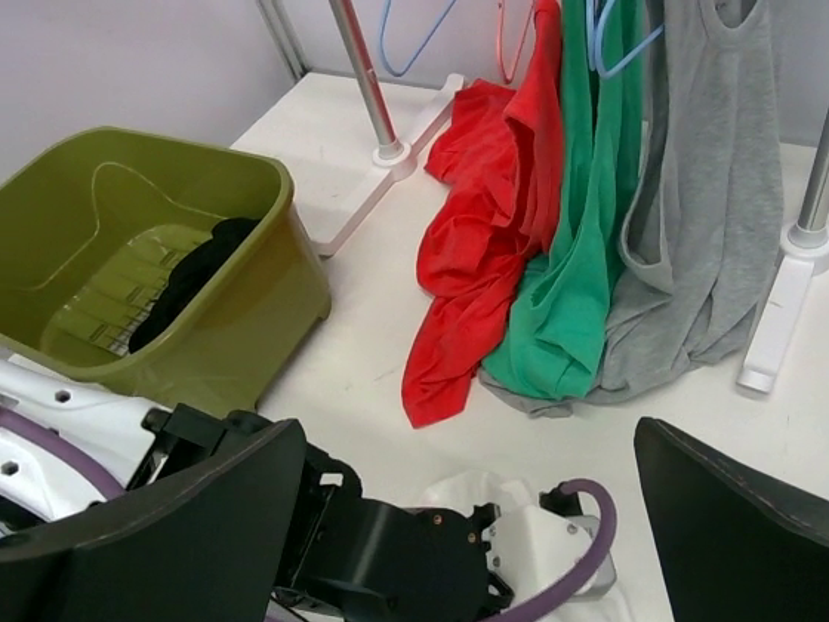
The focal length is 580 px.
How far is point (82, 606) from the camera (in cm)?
6.7
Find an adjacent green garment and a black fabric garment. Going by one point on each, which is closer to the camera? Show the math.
Adjacent green garment: pixel (548, 356), depth ≈ 52.4 cm
Black fabric garment: pixel (190, 277), depth ≈ 61.2 cm
Depths: 52.4 < 61.2
Closer to the camera: adjacent green garment
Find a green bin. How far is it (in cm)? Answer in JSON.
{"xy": [104, 213], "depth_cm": 74.4}
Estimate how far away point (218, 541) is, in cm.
10.1
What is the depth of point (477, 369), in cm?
58.4
